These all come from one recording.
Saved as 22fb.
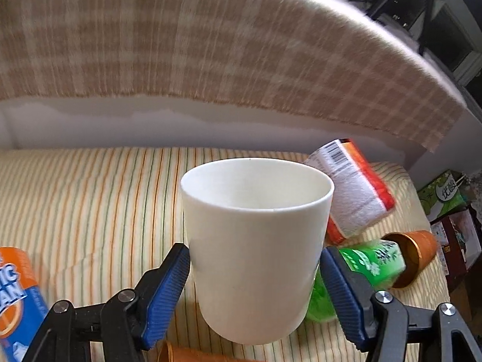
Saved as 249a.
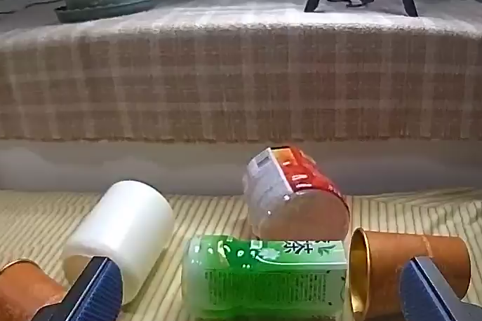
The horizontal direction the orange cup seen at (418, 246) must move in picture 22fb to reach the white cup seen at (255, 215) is left.
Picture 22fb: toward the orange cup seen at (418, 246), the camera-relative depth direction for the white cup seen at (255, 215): farther
